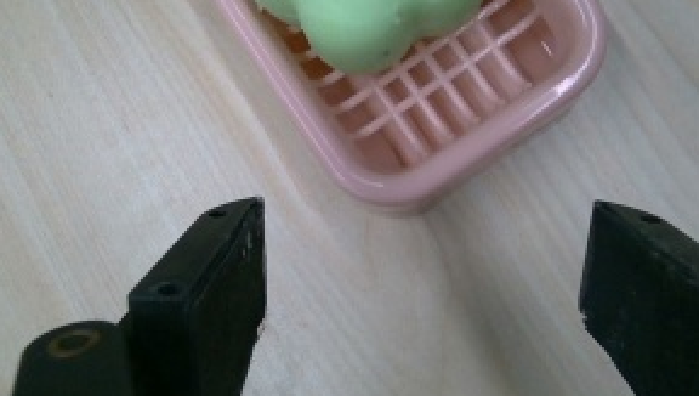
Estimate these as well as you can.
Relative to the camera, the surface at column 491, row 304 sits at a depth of 16 centimetres.
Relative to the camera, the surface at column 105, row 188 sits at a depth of 19 centimetres.
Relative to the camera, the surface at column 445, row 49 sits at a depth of 16 centimetres.
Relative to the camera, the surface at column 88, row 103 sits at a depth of 19 centimetres.
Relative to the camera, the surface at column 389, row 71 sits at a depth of 16 centimetres.
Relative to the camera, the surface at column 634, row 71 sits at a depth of 16 centimetres.
